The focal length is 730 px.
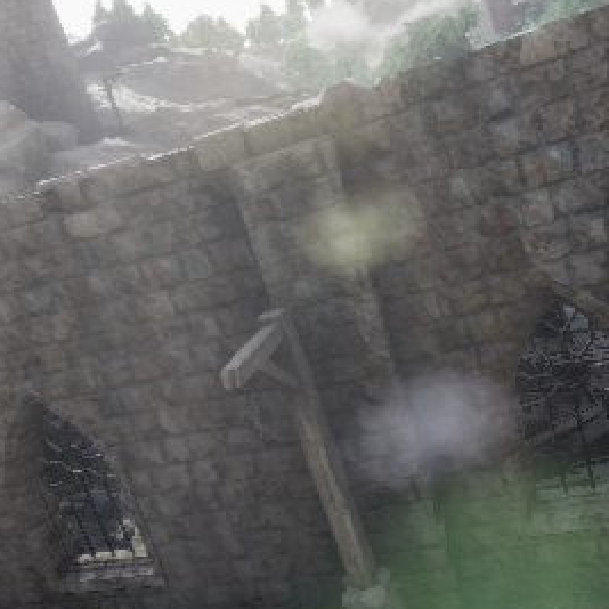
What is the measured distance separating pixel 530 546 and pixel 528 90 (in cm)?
579

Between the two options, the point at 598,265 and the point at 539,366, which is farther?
the point at 539,366

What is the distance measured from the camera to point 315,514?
1018 centimetres

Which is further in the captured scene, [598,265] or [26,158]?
[26,158]

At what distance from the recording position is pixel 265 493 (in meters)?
10.3

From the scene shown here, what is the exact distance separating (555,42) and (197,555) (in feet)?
27.8

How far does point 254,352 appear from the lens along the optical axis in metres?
7.35

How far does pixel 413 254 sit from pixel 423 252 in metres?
0.11

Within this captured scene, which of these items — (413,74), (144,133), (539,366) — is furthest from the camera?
(144,133)

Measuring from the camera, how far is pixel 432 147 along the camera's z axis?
8.05m

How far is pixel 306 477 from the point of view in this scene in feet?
32.9

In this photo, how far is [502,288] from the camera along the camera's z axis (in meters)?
8.33

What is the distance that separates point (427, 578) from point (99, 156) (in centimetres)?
3330

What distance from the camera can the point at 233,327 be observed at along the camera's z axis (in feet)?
31.8

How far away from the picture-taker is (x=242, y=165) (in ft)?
27.9

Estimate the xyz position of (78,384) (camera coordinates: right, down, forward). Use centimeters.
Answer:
(-310, 113, 1069)

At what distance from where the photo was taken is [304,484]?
33.1ft

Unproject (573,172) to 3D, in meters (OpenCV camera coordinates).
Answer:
(2.94, -1.44, 7.65)

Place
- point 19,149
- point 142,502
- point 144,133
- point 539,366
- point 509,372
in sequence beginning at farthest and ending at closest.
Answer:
point 144,133, point 19,149, point 539,366, point 142,502, point 509,372

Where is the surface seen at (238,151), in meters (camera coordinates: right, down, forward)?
(-0.72, -1.78, 8.69)

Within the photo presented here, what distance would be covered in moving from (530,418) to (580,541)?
5369mm

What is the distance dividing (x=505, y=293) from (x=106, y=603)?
8.05 m
